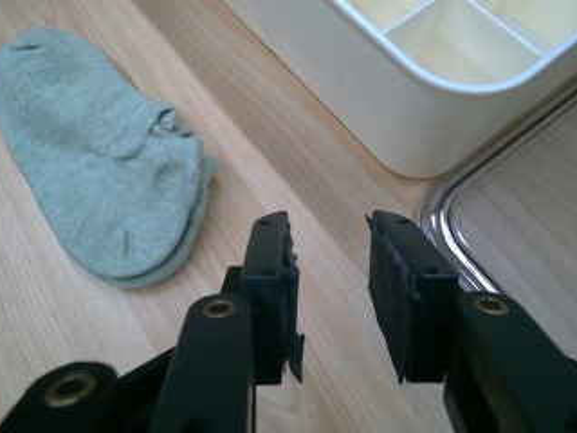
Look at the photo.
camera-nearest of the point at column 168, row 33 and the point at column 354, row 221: The point at column 354, row 221
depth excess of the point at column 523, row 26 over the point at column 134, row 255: 39 millimetres
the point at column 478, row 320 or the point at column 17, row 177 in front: The point at column 478, row 320
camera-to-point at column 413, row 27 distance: 176 millimetres
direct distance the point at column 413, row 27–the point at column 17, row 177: 214 millimetres
